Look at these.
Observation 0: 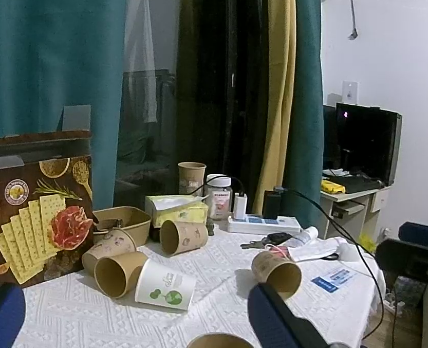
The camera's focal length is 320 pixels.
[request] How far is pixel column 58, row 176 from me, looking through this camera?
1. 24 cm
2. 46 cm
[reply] 2.
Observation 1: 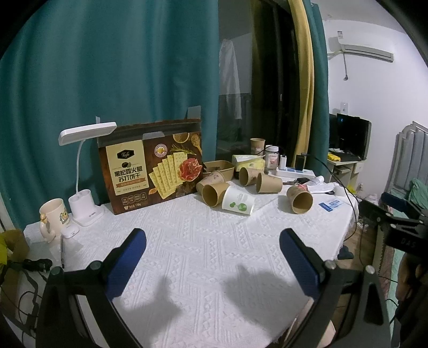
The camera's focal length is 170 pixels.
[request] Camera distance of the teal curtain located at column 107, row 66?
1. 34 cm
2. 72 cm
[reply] 1.
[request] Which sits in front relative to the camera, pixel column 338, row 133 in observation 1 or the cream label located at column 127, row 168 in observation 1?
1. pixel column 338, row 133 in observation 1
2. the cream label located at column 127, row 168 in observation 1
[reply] 2.
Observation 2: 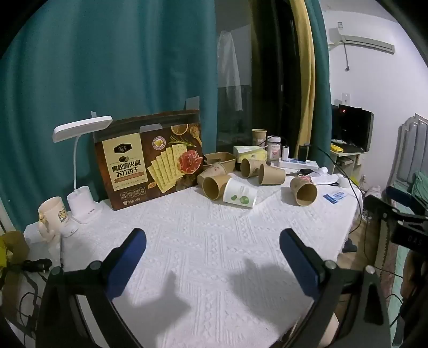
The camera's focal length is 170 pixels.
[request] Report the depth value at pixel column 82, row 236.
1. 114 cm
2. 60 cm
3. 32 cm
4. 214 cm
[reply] 3.
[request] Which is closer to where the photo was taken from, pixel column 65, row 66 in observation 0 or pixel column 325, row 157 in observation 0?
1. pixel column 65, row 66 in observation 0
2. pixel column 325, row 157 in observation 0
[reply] 1.
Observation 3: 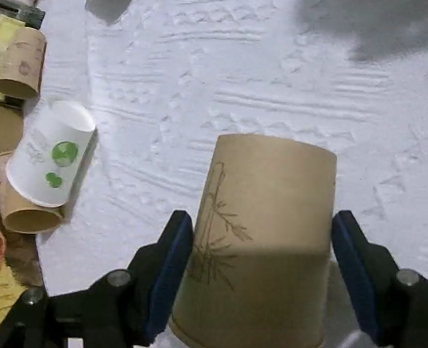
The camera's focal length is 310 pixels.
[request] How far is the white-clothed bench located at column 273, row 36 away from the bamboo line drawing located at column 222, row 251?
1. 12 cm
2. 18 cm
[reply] 1.
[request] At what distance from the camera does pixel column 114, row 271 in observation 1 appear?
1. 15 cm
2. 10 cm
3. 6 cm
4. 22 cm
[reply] 3.
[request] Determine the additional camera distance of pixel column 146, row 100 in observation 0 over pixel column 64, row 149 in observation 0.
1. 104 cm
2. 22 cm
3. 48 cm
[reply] 1.
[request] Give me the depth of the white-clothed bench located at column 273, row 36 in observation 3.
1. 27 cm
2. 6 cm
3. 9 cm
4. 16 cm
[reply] 4.
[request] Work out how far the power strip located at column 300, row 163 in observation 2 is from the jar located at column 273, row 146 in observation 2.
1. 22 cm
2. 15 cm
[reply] 2.
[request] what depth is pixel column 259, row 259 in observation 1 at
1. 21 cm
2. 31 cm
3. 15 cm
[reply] 2.
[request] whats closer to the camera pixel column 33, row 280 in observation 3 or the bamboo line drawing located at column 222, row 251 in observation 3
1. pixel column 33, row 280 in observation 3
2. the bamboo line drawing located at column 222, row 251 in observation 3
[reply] 2.
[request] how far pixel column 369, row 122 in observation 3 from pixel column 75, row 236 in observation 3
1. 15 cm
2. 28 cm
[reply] 2.
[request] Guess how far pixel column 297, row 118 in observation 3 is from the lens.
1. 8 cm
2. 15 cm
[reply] 2.
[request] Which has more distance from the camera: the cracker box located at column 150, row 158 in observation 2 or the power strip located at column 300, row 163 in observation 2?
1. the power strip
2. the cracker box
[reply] 1.
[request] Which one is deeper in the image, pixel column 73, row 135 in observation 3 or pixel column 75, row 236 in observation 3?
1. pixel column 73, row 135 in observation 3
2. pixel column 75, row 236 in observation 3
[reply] 2.
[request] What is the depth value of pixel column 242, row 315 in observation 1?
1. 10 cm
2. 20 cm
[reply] 2.
